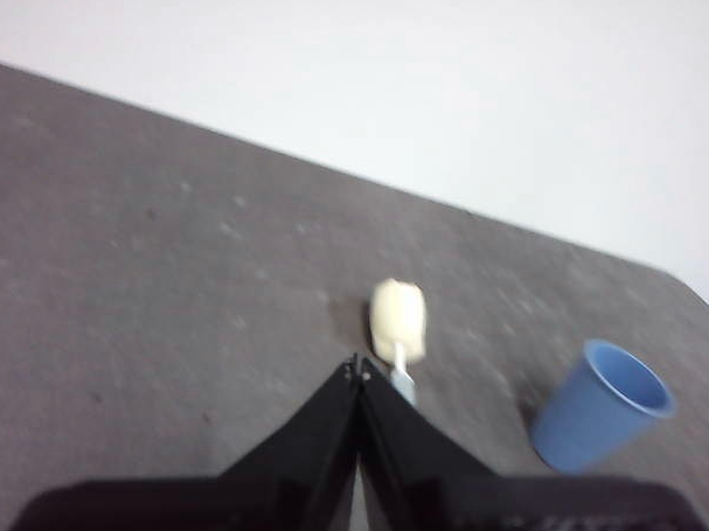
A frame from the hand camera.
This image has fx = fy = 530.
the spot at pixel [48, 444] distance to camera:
12.4 in.
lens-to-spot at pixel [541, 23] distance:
30.1 in.
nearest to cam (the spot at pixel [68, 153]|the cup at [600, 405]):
The cup at [600, 405].
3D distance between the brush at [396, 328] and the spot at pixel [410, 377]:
2.1 in.
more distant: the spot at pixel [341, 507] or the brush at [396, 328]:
The brush at [396, 328].
